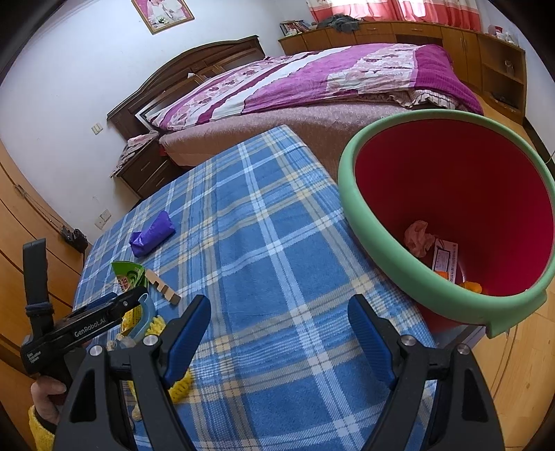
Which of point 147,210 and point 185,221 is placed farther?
point 147,210

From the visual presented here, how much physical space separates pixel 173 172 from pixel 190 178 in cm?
148.4

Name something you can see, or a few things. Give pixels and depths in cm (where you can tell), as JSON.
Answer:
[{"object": "pink wad", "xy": [418, 238], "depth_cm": 31.2}, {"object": "purple bag", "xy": [153, 238], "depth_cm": 25.6}, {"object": "yellow sleeve", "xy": [41, 435]}]

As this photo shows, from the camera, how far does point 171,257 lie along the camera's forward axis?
0.239m

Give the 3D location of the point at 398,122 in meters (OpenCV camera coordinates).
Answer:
(0.143, -0.142, 0.196)

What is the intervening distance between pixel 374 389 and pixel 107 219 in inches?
85.56

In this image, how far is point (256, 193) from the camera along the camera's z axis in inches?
9.71

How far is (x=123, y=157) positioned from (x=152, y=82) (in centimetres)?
80.9

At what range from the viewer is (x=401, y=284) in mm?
116

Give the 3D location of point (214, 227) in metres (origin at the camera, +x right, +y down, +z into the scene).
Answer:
(-0.075, -0.016, 0.239)

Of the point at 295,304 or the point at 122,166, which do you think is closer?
the point at 295,304

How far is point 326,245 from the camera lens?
0.555 ft

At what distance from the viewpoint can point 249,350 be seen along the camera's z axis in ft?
0.459

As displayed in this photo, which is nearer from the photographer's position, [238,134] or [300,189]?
[300,189]

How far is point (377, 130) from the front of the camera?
195 millimetres

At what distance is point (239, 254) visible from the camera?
0.652 ft

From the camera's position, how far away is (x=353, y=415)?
90 mm

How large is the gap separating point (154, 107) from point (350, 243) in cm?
211.0
